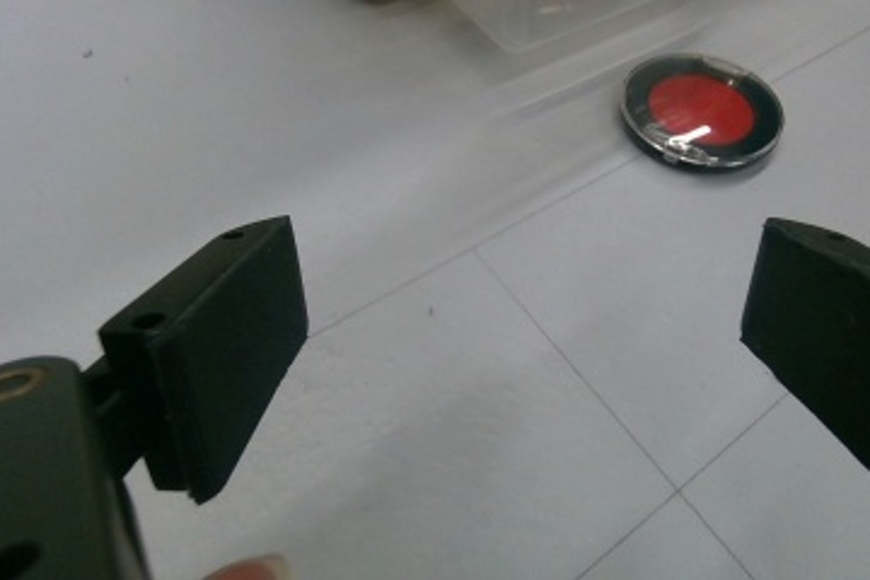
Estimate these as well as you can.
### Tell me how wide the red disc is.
approx. 3.9 cm

